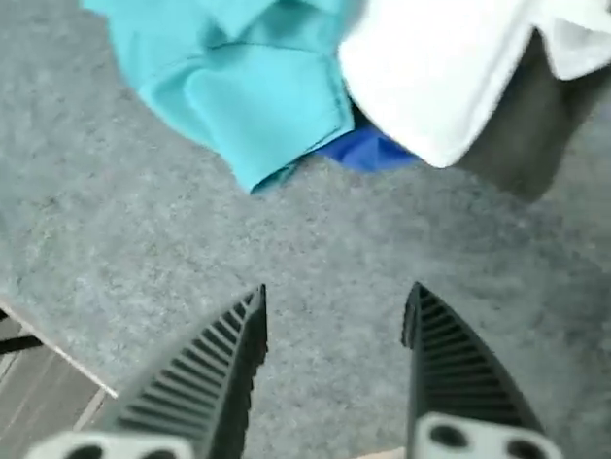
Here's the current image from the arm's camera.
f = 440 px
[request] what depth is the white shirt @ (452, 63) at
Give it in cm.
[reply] 14.3
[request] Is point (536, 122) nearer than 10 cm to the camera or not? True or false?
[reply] false
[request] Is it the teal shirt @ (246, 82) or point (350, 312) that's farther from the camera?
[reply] point (350, 312)
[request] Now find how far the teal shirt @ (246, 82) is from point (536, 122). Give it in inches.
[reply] 5.3
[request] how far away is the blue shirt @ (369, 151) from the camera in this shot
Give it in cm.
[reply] 20.8
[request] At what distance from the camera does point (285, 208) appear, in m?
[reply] 0.224
